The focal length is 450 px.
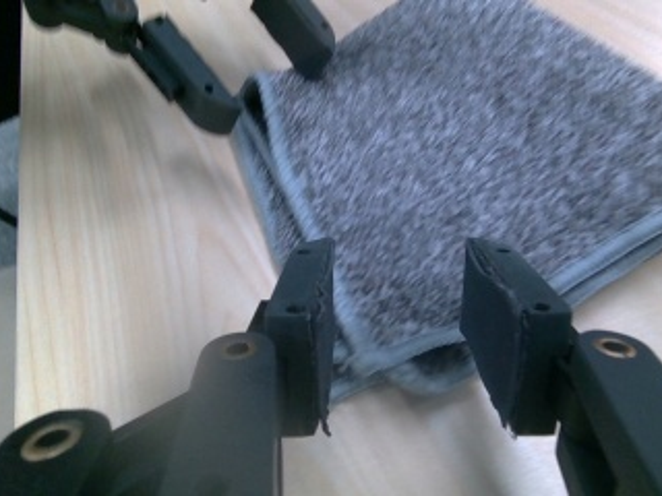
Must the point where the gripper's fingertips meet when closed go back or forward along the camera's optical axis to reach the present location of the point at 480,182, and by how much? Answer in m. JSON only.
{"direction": "forward", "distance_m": 0.029}

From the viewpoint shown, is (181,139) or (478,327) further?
(181,139)

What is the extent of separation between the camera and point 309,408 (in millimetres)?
73

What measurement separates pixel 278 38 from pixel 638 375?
0.597ft

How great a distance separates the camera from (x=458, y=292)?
111 mm

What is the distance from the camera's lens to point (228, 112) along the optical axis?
0.519ft

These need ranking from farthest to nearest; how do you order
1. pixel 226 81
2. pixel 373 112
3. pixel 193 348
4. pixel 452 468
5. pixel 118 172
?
1. pixel 226 81
2. pixel 118 172
3. pixel 373 112
4. pixel 193 348
5. pixel 452 468

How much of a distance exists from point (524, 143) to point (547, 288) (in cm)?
9.0

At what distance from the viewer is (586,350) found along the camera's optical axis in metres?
0.064

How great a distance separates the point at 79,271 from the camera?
0.585ft

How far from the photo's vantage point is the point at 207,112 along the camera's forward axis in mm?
158

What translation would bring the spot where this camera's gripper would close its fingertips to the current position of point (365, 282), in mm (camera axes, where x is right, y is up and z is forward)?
(-7, -3, 13)

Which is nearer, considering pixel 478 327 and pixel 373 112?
pixel 478 327

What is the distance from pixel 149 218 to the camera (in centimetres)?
18.8

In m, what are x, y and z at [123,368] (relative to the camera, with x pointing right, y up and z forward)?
(-0.066, -0.039, 0.148)

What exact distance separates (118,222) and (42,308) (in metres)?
0.043

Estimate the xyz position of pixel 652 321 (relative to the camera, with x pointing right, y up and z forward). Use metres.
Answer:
(0.090, -0.021, 0.119)

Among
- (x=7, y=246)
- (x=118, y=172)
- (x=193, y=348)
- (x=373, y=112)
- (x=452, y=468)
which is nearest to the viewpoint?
(x=452, y=468)

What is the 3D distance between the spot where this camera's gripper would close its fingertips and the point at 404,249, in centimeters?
1.9

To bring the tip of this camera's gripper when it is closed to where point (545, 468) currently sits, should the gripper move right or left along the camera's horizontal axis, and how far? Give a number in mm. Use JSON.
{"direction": "right", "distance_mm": 35}

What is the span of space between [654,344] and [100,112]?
10.51 inches

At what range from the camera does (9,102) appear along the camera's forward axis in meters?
1.176

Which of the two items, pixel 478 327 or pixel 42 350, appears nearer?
pixel 478 327

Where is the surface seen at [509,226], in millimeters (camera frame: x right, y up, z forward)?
(50, 6, 123)

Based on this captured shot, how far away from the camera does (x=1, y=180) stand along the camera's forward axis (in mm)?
1373

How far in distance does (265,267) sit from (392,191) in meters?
0.051

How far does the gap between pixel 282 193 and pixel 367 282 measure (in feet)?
0.206
